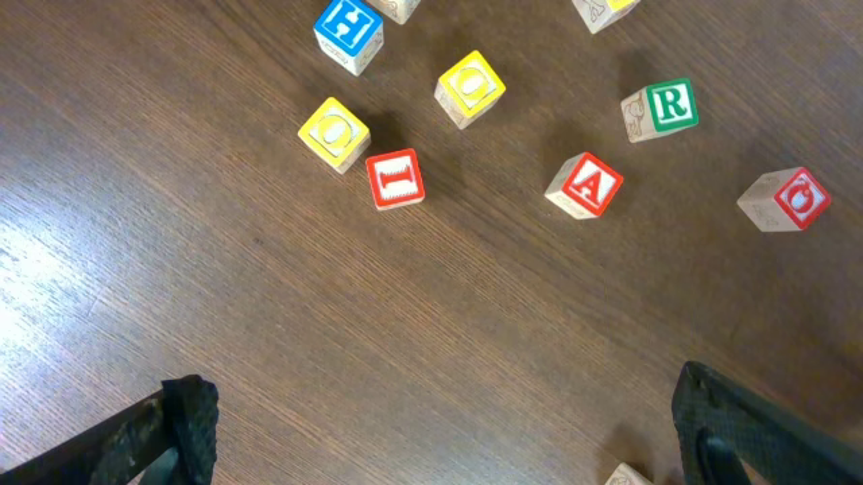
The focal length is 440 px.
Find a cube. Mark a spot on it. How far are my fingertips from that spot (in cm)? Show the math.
Where the fingertips would meet: at (428, 398), depth ≈ 9.5 cm
Cube: at (786, 200), depth ≈ 27.8 cm
Ahead = object depth - fingertip depth = 27.8 - 9.5 = 18.3 cm
Right of the fingertips ≈ 22.8 cm
Down from the fingertips ≈ -6.1 cm
Straight-line distance = sqrt(ahead^2 + right^2 + down^2) = sqrt(18.3^2 + 22.8^2 + (-6.1)^2) = 29.9 cm
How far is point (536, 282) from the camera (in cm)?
29.6
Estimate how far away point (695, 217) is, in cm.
30.5
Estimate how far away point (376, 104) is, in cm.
28.7
